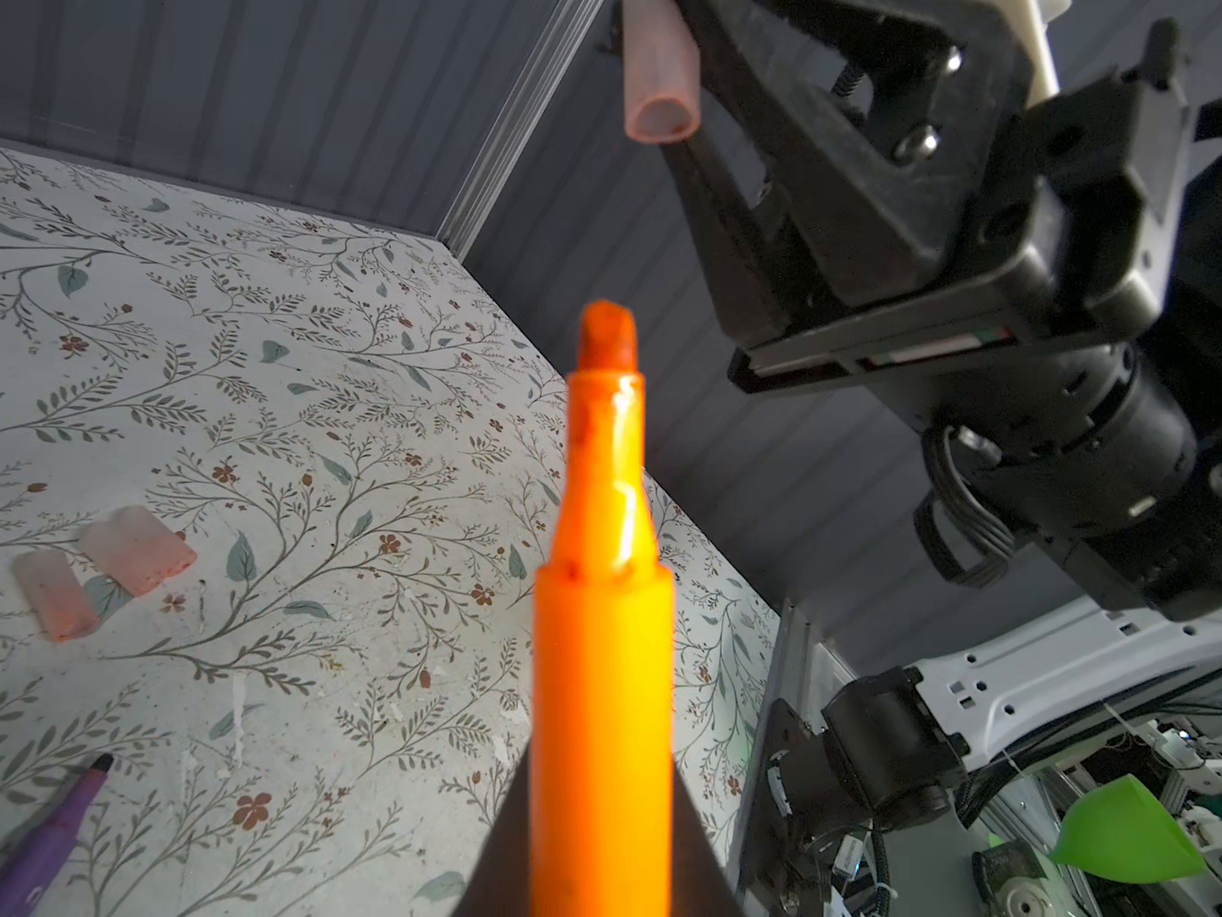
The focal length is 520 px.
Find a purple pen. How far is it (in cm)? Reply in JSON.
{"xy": [8, 886], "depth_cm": 16.6}
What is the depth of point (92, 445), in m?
0.280
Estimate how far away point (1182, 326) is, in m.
0.139
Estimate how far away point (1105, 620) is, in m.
0.348
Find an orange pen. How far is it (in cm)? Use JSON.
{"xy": [604, 584], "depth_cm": 5.0}
